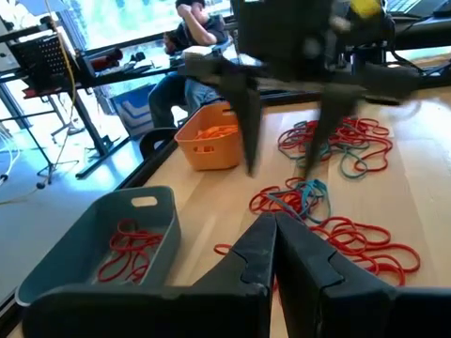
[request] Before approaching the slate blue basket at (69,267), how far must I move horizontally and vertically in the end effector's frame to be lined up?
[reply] 193 mm to the left / 141 mm down
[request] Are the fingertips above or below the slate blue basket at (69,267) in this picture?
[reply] above
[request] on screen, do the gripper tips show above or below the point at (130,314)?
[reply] above
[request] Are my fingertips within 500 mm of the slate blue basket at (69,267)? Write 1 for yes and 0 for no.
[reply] 1
